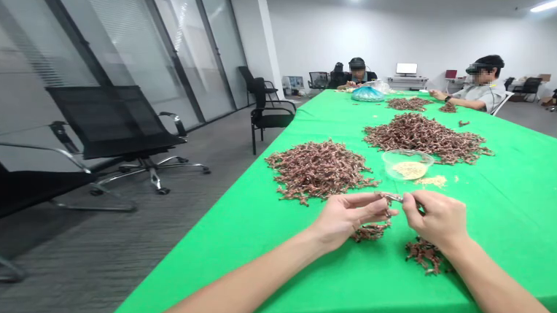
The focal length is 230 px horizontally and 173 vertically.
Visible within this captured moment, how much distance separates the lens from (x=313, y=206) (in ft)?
1.611

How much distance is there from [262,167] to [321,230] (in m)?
0.420

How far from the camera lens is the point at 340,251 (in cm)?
35.3

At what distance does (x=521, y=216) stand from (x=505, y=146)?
57.0 cm

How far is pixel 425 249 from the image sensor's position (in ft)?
0.998

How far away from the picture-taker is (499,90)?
1423mm

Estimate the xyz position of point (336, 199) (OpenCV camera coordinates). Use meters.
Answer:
(0.084, 0.088, 0.348)

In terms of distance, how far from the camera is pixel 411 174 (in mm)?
537

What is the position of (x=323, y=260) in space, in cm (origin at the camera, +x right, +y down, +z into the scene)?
(6.4, 21.2, 34.8)

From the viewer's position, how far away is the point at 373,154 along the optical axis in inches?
28.27

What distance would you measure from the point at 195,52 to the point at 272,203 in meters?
7.330

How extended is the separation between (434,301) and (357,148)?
622mm

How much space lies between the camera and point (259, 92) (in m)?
2.544

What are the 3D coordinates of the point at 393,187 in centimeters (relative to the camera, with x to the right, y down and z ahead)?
(26.4, 10.0, 50.4)

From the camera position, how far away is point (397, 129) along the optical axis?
75.4cm

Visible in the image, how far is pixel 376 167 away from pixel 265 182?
30.0 cm

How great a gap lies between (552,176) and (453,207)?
530mm

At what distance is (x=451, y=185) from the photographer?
0.470 m
